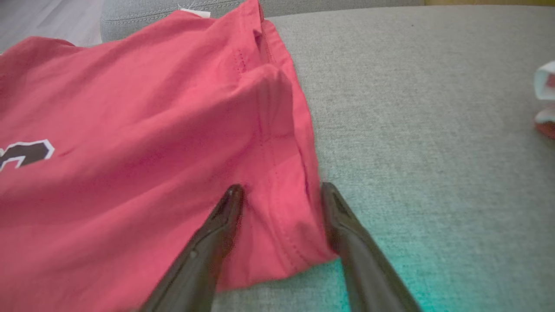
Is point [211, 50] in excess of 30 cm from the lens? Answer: no
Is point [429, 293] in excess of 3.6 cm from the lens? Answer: yes
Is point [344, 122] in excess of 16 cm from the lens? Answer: no
